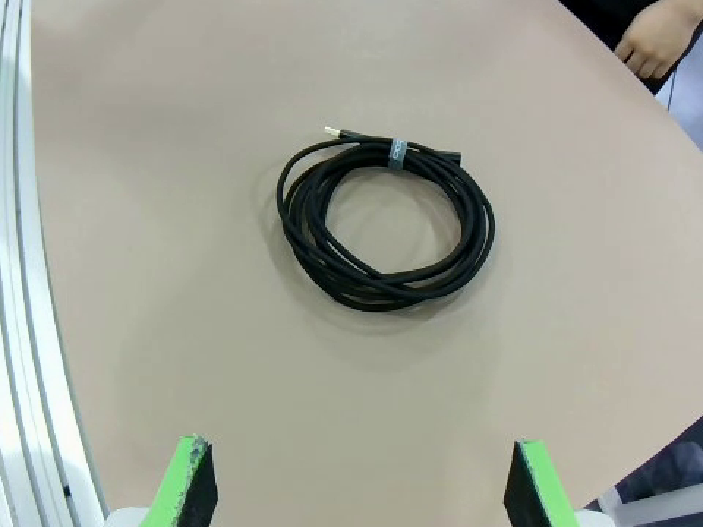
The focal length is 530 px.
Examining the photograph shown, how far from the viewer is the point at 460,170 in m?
0.369

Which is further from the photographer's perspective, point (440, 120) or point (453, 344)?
point (440, 120)

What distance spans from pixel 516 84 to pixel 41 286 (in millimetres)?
499

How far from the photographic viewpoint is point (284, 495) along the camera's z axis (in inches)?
10.52

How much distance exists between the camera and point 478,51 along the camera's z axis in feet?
1.590

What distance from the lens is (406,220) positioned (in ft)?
1.209

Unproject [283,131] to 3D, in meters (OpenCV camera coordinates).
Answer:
(-0.052, -0.103, 0.400)

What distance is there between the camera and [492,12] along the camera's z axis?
53.1cm

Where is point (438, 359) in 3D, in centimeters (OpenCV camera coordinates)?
(5.4, 5.9, 31.9)

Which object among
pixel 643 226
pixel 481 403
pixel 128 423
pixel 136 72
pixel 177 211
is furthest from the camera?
pixel 136 72

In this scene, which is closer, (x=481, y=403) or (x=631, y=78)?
(x=481, y=403)

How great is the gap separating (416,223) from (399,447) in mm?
156

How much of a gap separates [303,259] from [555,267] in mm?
181

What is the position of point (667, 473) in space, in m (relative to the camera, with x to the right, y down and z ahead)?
(0.801, 0.512, 1.089)

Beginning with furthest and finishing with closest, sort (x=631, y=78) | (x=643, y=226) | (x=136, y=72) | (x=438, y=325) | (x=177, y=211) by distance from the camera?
(x=631, y=78)
(x=136, y=72)
(x=643, y=226)
(x=177, y=211)
(x=438, y=325)

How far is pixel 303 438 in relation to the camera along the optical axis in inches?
11.21

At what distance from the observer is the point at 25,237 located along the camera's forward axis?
1.601 ft

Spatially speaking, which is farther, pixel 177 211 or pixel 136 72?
pixel 136 72

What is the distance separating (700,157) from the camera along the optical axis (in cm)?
46.0

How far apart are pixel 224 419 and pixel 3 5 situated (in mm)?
895

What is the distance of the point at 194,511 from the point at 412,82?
0.413 metres

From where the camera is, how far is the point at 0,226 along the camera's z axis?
0.494 metres

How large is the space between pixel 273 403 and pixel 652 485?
120.0 cm
